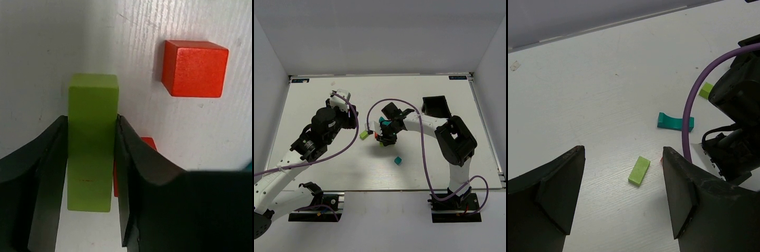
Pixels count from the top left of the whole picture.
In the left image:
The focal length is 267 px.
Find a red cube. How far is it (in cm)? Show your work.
Pixel: (195, 68)
Edge pixels: (162, 67), (226, 70)
Apparent span = sqrt((226 - 162)**2 + (70 - 67)**2) = 64 px
Real span ~ 3.3 cm
Depth = focal length * real span / apparent span = 267 * 3.3 / 64 = 13.8 cm
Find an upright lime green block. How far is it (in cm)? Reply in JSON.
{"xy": [93, 93], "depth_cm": 12.8}
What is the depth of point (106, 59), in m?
0.149
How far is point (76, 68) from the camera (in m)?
0.150
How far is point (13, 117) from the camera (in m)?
0.159
